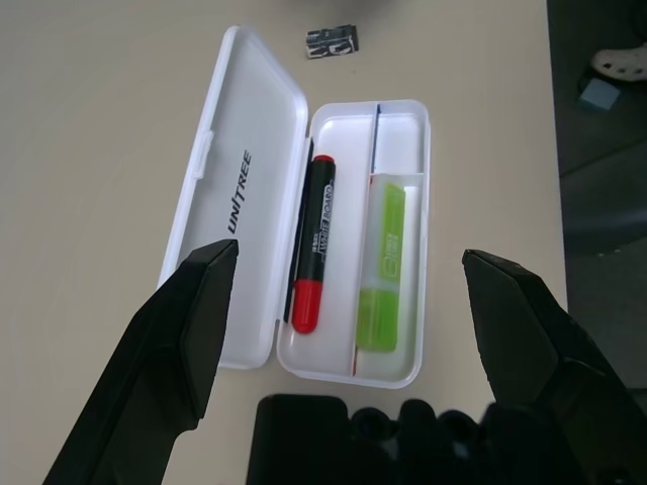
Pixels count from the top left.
Quick check: how far is the white case at pixel (255, 113) from the marker at pixel (319, 182)? I need it in m.
0.063 metres
Please report the distance between the lens and the white case at pixel (255, 113). I need it in m.
0.256 metres
How long would the marker at pixel (319, 182) be if I held it up to a ruler? I need it in m.
0.125 metres
